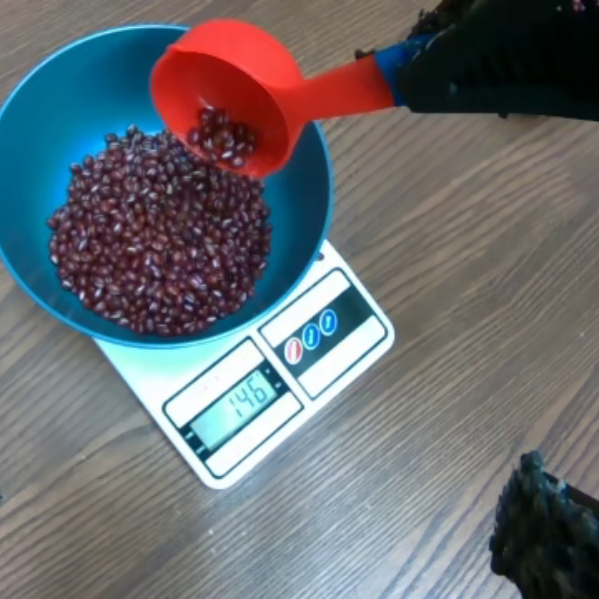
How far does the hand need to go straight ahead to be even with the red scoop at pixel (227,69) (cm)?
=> 14.9 centimeters
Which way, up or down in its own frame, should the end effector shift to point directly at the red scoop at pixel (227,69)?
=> up
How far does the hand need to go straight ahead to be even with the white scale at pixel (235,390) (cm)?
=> 19.6 centimeters
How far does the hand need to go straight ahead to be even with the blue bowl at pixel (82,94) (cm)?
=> 24.2 centimeters
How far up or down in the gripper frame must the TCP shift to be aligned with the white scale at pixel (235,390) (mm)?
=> 118 millimeters down
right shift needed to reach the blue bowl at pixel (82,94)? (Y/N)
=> N
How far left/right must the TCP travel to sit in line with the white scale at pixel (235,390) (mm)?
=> 10 millimeters left
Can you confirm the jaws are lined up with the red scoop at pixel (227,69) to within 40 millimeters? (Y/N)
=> N
